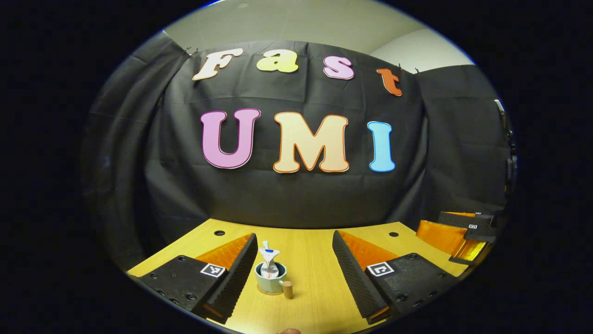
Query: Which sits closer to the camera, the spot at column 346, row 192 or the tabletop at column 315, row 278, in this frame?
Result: tabletop at column 315, row 278
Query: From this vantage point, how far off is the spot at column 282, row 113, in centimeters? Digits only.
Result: 62.4
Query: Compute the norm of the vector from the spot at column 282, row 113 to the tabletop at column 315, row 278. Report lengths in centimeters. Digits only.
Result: 72.7
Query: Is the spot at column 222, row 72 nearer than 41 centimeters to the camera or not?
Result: nope
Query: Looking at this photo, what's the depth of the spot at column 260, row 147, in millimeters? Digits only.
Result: 626
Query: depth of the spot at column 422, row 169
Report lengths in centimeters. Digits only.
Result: 66.5
